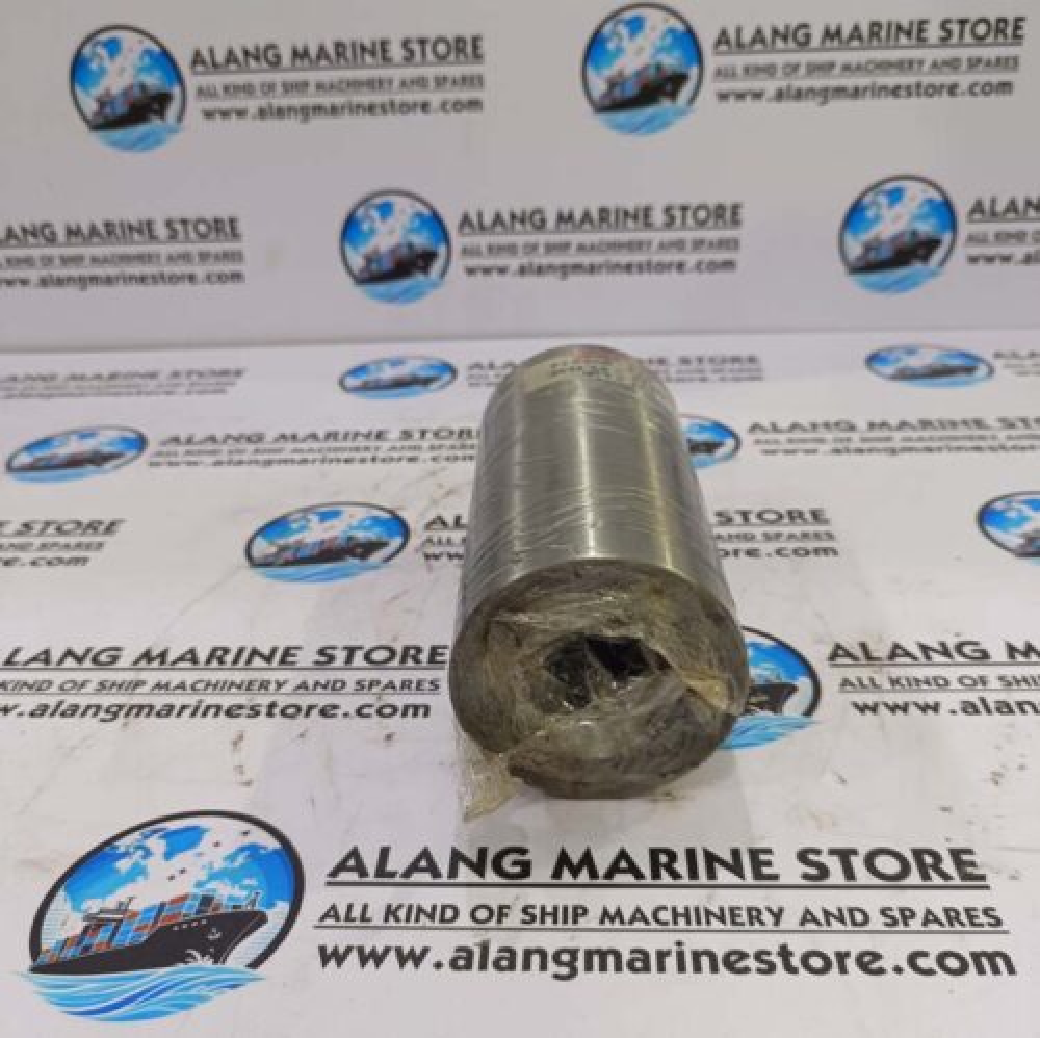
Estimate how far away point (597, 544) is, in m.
0.340
